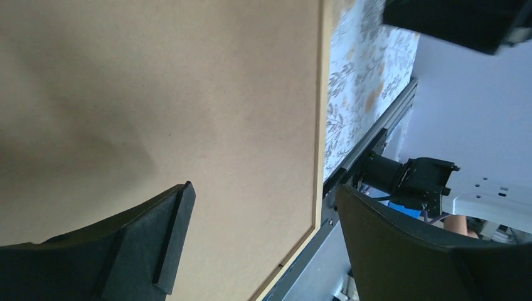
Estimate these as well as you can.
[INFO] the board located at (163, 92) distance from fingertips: 80 mm
